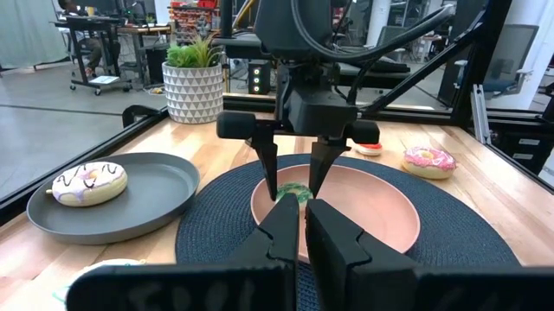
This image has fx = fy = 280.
To get my fingers lined up with the donut near 429,162, which way and how far do I move sideways? Round it.
=> Right 25 cm
If I wanted my jaws lined up with the round pink plate near 374,204, how far would I slide sideways? Round it.
=> Right 12 cm
By how much should the gripper move forward to bring its tips level with the round pink plate near 374,204? Round it.
=> 24 cm
So how far away from us is the donut near 429,162 in this picture? Round it.
=> 48 cm
